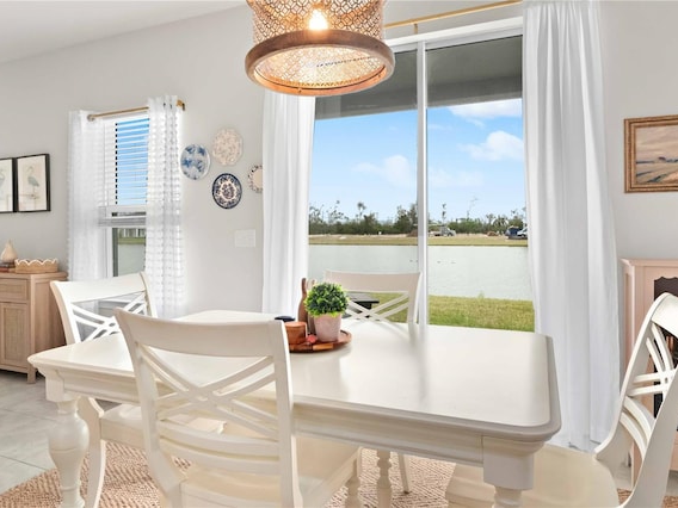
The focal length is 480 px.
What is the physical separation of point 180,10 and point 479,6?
205 cm

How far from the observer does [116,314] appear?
111 cm

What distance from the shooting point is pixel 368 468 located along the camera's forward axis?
2.40 meters

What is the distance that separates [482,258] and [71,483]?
2.35 m

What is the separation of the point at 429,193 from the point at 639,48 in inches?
52.0

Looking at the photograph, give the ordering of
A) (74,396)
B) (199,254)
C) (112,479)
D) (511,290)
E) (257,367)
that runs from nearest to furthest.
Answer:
(257,367) → (74,396) → (112,479) → (511,290) → (199,254)

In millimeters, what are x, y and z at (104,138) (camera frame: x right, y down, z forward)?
(-1880, -923, 3848)

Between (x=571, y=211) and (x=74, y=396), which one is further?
(x=571, y=211)

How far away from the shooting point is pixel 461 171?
117 inches

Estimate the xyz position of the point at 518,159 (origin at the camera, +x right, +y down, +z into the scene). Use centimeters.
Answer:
(107, -57, 285)

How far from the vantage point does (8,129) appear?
442 centimetres

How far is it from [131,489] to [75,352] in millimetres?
987

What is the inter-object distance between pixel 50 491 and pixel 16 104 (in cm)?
368

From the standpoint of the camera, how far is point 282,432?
1.04 meters

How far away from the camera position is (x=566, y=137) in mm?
2502

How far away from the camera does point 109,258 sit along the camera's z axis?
156 inches

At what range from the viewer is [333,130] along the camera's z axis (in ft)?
10.7

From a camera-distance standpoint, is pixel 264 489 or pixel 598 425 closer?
pixel 264 489

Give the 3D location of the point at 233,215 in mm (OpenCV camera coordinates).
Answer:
(-753, -277, 3420)

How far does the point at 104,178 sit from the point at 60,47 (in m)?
1.26

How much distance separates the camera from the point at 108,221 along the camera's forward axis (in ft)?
12.8

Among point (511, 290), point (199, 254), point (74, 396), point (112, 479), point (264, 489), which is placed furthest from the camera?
point (199, 254)

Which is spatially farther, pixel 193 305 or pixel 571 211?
pixel 193 305
